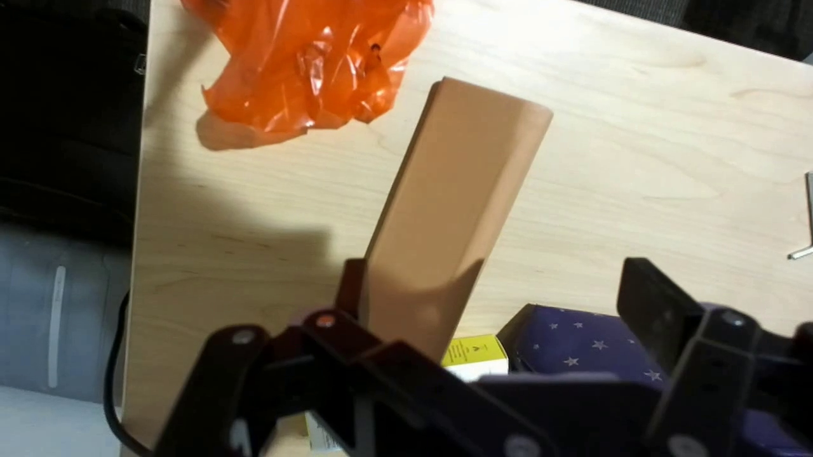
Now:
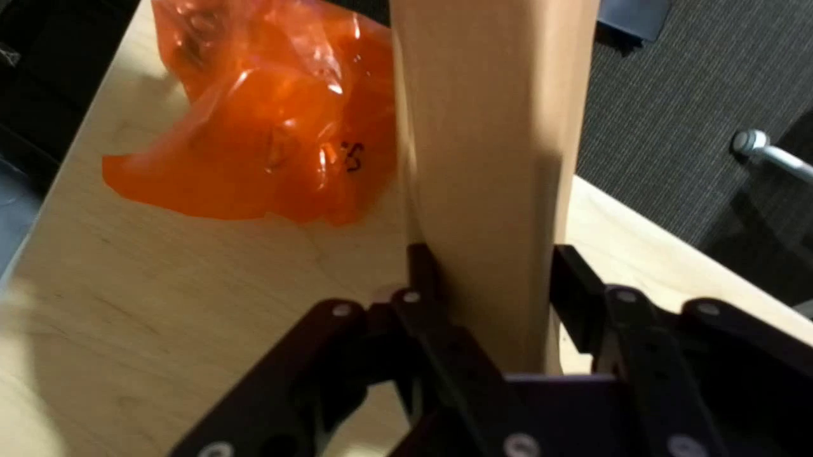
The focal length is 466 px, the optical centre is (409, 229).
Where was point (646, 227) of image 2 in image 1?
[631, 22]
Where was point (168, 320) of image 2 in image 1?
[276, 233]
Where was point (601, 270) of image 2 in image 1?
[605, 70]
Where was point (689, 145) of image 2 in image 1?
out of view
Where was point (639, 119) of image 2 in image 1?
out of view
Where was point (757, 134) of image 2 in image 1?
out of view
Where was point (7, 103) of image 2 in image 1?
out of view
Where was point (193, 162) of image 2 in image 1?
[267, 81]
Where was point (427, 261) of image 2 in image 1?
on the gripper
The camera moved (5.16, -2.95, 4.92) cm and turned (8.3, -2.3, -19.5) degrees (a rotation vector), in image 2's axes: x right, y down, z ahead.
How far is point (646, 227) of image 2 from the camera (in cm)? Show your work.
Match in image 1: (631, 22)
Lens distortion: small
Corrected for the turn = (631, 22) rotated by (-8.3, 2.3, 19.5) degrees = (689, 179)
Disparity in y = 179 - 227 = -48 px
Pixels from centre = 179 - 229 = -50 px
Depth = (focal length · move down - pixels from centre · move ahead) / disparity = (466 · (-2.95) - (-50) · 4.92) / (-48) = (-1374.7 - (-246)) / (-48) = -1128.7 / (-48) = 23.5 cm
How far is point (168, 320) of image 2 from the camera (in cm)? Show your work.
Match in image 1: (276, 233)
Lens distortion: small
Corrected for the turn = (276, 233) rotated by (-8.3, 2.3, 19.5) degrees = (290, 258)
Disparity in x = 290 - 168 = 122 px
Pixels from centre = 290 - 409 = -119 px
Depth = (focal length · move right - pixels from centre · move ahead) / disparity = (466 · 5.16 - (-119) · 4.92) / 122 = (2404.56 - (-585.48)) / 122 = 2990.04 / 122 = 24.5 cm
